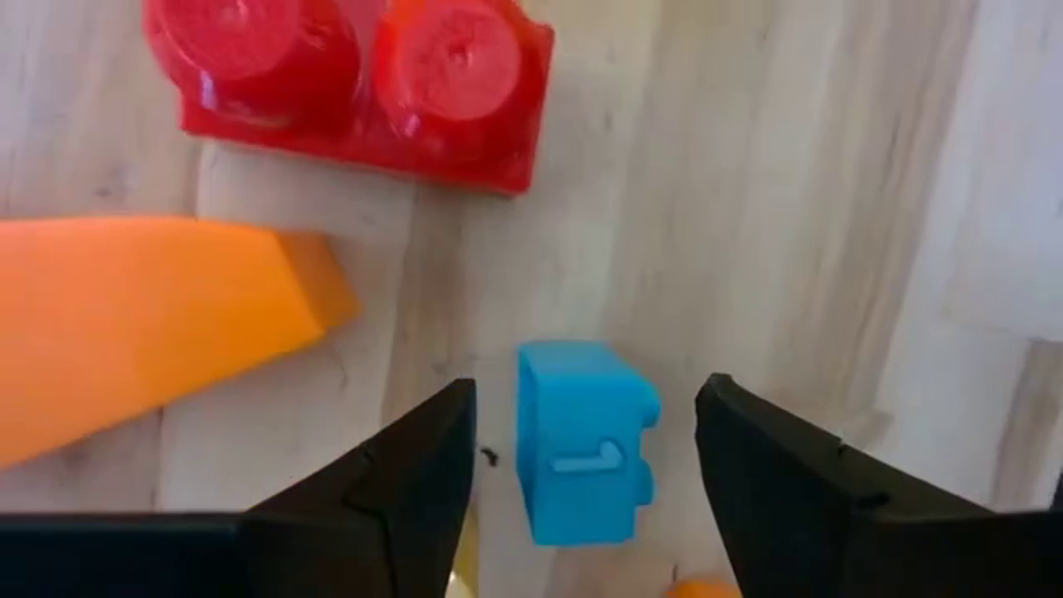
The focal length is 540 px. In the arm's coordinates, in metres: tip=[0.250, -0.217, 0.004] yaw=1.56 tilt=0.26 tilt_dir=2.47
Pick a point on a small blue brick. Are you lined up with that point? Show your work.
Small blue brick: pixel (588, 406)
Going straight down, the gripper lands at: (585, 398)
Offset right in the picture ~ -0.003 m
Offset up in the picture ~ 0.002 m
Picture right, in the arm's axes = (cos(yaw), sin(yaw)) = (cos(1.56), sin(1.56)) = (0.011, 1.000)
Picture up, in the arm's axes = (-sin(yaw), cos(yaw)) = (-1.000, 0.011)
Move = offset right * picture right + offset up * picture up = -0.003 * (0.011, 1.000) + 0.002 * (-1.000, 0.011) = (-0.002, -0.003) m
Goal = tip + move = (0.250, -0.217) + (-0.002, -0.003) = (0.248, -0.220) m
Distance to move = sqrt((-0.002)**2 + (-0.003)**2) = 0.004 m
Lined up (within 0.02 m)? 0.004 < 0.02, so yes
